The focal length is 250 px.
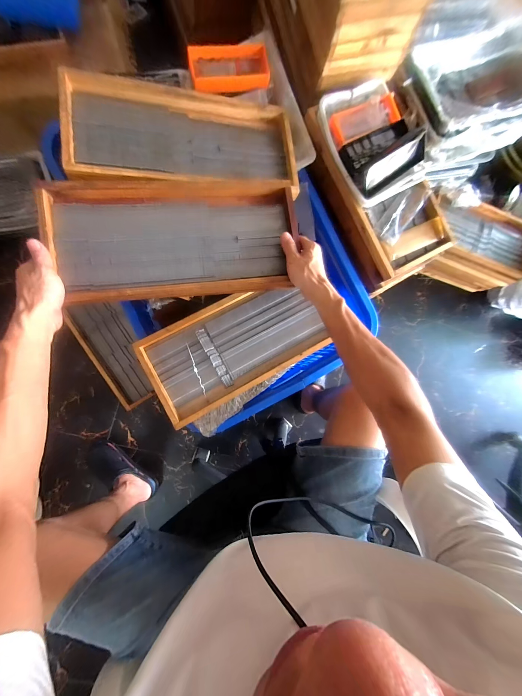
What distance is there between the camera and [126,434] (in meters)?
0.92

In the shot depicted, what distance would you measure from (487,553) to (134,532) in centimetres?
54.9

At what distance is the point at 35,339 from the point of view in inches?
13.40

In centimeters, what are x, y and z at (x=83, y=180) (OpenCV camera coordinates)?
(-29.8, -28.1, 41.7)

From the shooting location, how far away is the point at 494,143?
0.75 m

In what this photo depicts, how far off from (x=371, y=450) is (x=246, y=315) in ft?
1.21

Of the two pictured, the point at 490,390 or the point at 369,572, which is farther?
the point at 490,390

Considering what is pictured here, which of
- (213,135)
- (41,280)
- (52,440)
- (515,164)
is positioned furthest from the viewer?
(515,164)

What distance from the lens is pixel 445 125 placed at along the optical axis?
64.2 centimetres

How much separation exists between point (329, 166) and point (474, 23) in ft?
2.33

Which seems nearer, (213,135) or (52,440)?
(213,135)

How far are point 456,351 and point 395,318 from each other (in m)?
0.36

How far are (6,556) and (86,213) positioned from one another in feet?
1.50

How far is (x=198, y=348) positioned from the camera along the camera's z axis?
545 millimetres

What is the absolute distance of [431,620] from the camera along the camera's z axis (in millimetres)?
184

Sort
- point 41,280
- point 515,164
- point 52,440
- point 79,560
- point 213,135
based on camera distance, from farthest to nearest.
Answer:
point 515,164
point 52,440
point 213,135
point 79,560
point 41,280

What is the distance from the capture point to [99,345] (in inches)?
29.20

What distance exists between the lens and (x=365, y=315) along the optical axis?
64.8cm

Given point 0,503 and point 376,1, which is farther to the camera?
point 376,1

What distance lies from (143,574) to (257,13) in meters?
1.46

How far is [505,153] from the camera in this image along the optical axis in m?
1.06

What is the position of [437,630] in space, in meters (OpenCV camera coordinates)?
(0.127, 0.203, 0.178)

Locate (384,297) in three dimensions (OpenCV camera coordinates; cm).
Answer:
(54.1, -22.0, 108.9)
